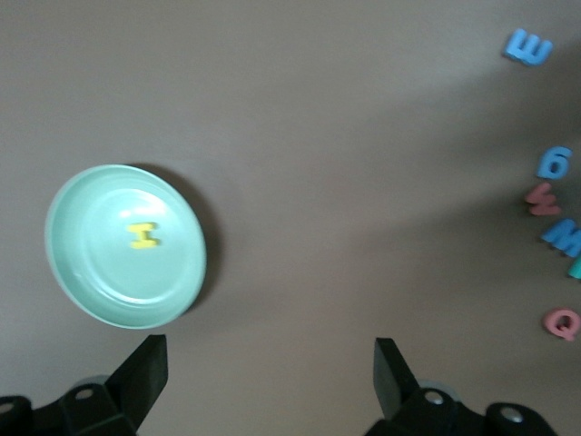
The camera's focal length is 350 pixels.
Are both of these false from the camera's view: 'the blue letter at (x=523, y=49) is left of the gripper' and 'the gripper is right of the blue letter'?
Yes.
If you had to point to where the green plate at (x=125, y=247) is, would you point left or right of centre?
Left.
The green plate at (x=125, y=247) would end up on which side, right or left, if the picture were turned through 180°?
Right.
